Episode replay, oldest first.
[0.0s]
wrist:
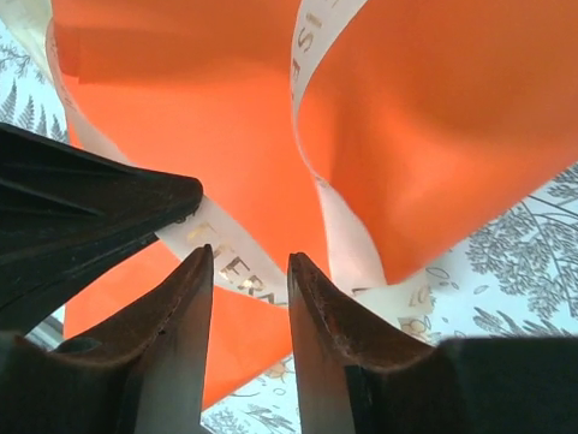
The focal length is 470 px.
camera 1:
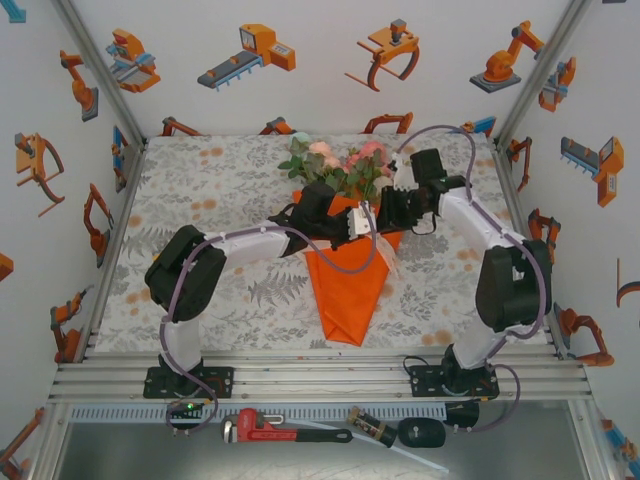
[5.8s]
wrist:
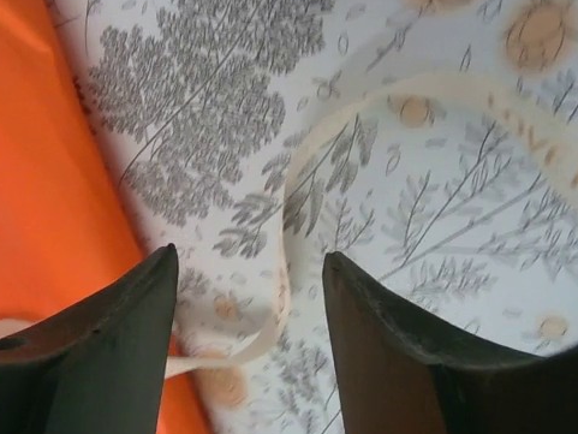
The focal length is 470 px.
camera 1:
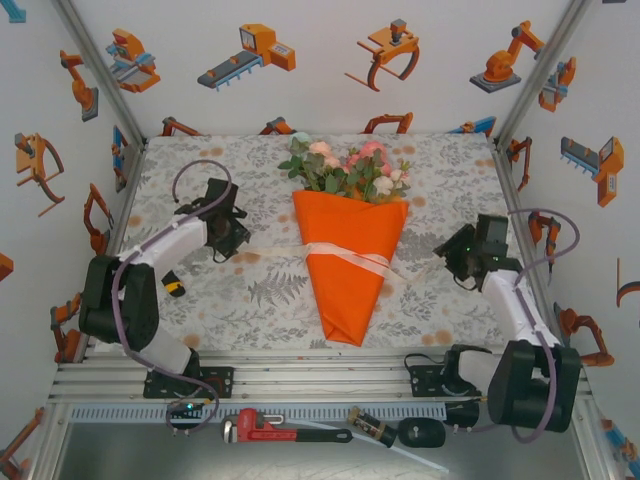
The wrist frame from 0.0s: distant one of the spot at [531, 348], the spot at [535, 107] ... the spot at [535, 107]
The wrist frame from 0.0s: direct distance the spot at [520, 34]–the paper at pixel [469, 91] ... 0.024 m
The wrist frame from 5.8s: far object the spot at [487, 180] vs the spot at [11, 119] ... the spot at [11, 119]
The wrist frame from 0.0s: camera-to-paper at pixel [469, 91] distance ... 0.167 m
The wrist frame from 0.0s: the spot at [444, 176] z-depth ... 0.184 m
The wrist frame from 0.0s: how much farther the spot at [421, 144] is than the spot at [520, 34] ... 0.032 m
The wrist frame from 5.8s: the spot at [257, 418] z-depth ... 0.280 m
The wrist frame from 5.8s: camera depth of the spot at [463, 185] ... 0.182 m
